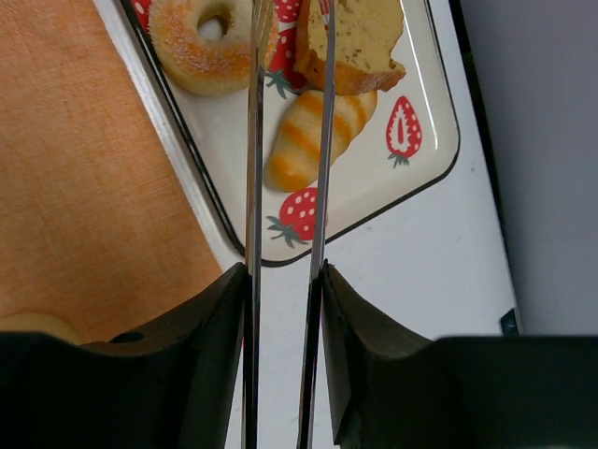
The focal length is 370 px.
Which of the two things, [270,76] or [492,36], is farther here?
[492,36]

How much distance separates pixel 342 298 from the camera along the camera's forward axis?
10.3 cm

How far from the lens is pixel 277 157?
29.5 centimetres

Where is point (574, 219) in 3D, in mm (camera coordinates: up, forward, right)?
(12, 390, 296)

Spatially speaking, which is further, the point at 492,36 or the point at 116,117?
the point at 492,36

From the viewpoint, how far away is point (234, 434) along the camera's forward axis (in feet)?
1.10

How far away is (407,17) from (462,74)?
9.2 cm

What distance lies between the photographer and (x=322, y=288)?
131 millimetres

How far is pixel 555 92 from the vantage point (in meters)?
0.35

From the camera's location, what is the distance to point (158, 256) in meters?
0.27

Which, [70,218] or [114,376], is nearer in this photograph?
[114,376]

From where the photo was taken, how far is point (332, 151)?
30.0cm

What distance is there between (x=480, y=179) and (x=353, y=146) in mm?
185

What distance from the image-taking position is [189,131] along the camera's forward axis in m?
0.27

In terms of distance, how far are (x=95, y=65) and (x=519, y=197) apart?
0.45m

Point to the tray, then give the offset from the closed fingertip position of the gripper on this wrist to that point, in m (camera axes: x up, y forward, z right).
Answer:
[425,168], offset (0.081, 0.232, 0.138)

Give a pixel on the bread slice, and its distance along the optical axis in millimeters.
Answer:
(360,42), 286 millimeters

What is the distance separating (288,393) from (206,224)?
0.609ft

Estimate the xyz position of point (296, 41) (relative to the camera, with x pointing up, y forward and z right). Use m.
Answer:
(0.149, 0.287, -0.002)
